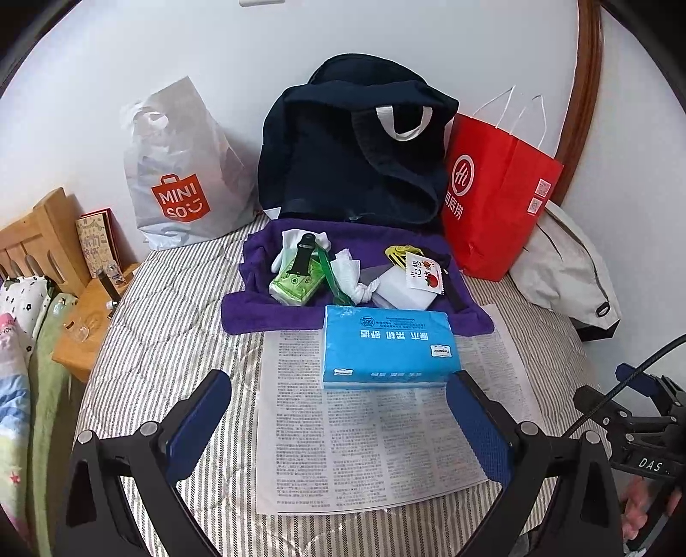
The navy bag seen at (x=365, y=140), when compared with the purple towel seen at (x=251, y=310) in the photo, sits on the right.
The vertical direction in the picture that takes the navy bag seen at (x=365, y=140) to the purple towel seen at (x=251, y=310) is down.
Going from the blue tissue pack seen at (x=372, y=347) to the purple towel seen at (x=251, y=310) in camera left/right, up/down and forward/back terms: 147 mm to the left, 36 mm up and 49 mm forward.
